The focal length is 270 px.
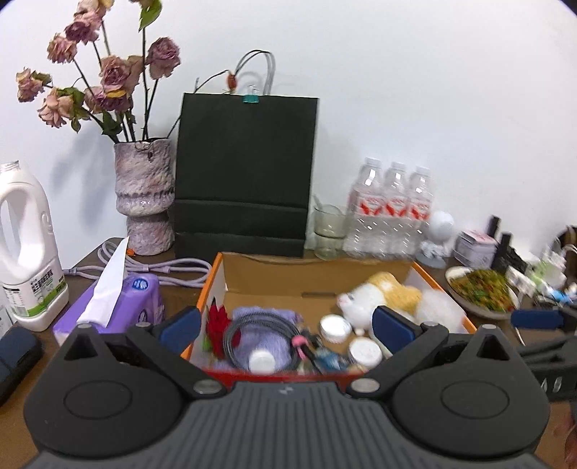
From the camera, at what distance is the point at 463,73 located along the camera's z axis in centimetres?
47.7

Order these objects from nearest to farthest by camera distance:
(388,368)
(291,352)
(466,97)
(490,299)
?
(388,368)
(291,352)
(490,299)
(466,97)

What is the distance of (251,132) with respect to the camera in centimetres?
44.7

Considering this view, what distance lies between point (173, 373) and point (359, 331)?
33.3 centimetres

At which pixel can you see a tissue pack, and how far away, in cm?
(119, 299), 26.0 cm

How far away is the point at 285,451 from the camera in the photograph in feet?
0.128

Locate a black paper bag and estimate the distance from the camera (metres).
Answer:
(245, 173), 0.469 metres

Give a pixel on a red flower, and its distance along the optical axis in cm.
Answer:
[216, 319], 29.3 cm

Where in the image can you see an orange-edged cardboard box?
(317,269)

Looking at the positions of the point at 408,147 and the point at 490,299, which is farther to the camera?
the point at 408,147

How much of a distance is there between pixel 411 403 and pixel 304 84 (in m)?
0.588

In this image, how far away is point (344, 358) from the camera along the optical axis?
0.921ft

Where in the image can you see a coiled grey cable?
[252, 325]

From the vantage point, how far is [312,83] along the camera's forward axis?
50.4cm

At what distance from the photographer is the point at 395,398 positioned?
0.052 metres

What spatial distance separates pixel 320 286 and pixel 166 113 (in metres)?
0.491

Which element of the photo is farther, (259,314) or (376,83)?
(376,83)

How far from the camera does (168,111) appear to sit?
510 mm

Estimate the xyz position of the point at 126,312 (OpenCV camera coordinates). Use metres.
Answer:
(-0.177, 0.077, 0.251)

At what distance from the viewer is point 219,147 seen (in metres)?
0.451

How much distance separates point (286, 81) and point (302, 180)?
0.770 feet

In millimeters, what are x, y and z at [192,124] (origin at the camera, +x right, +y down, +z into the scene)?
(-171, -210, 429)
